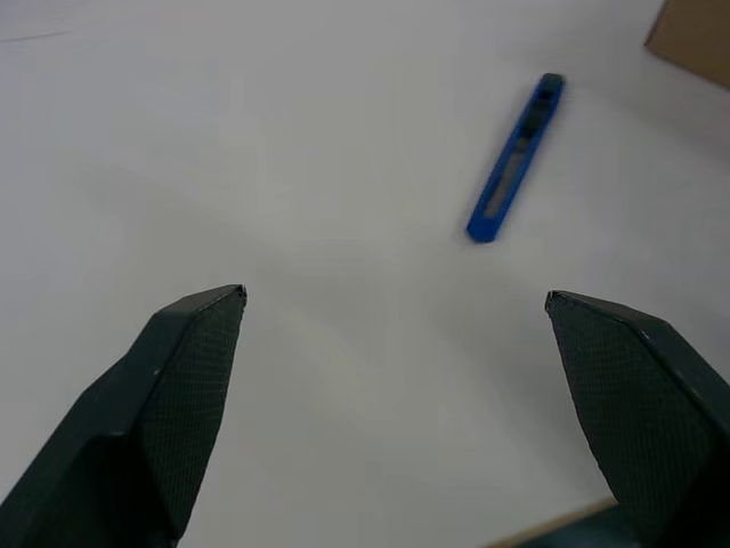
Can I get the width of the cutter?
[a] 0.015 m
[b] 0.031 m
[a] 0.015 m
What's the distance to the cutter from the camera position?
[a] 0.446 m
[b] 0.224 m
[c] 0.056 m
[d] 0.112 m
[b] 0.224 m
